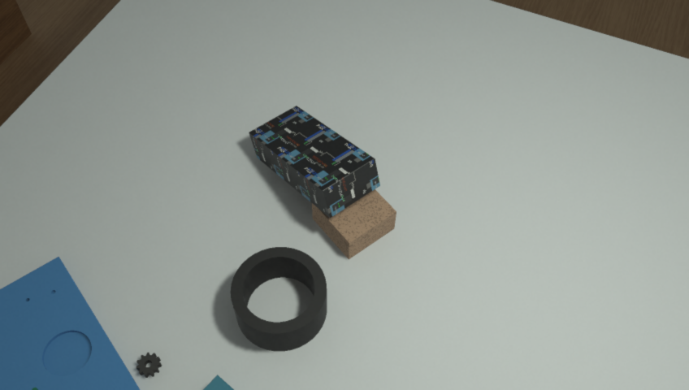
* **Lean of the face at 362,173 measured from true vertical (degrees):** 18
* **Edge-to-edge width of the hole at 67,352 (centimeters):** 5.0
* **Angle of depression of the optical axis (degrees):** 56
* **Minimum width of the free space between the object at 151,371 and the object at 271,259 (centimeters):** 8.8
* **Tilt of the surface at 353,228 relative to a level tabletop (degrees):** 0
